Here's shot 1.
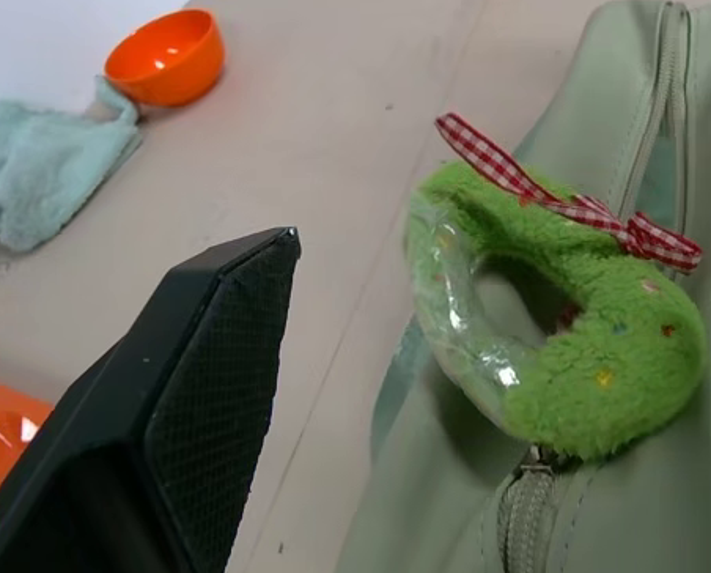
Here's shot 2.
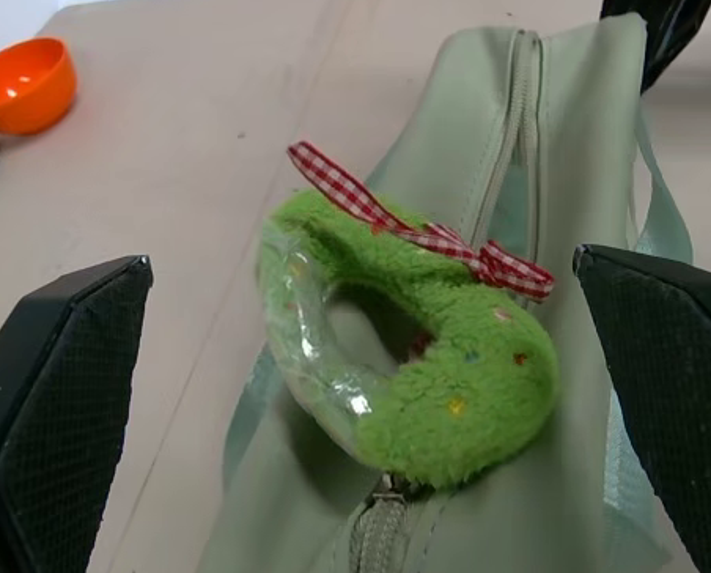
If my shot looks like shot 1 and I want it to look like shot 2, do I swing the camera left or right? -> right
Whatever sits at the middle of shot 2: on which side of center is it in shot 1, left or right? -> right
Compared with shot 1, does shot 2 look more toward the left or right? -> right
